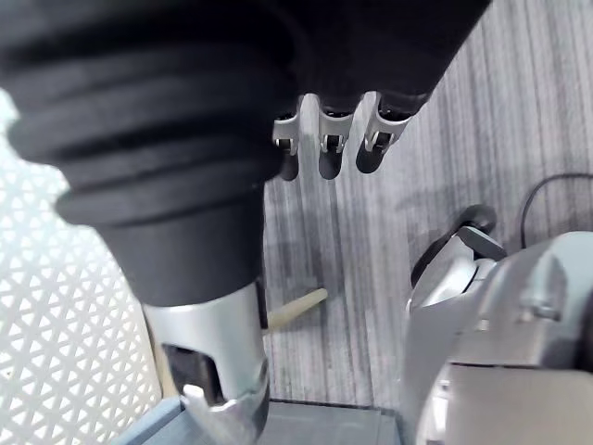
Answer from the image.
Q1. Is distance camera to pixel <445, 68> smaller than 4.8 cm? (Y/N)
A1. N.

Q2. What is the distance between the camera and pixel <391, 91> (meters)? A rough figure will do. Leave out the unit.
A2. 0.08

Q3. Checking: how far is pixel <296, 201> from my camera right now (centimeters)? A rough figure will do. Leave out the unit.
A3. 63

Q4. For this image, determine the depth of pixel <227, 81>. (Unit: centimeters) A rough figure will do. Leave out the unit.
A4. 5

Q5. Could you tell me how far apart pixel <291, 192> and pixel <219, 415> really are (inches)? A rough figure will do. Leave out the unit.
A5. 23

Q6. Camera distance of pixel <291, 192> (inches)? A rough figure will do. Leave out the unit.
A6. 25

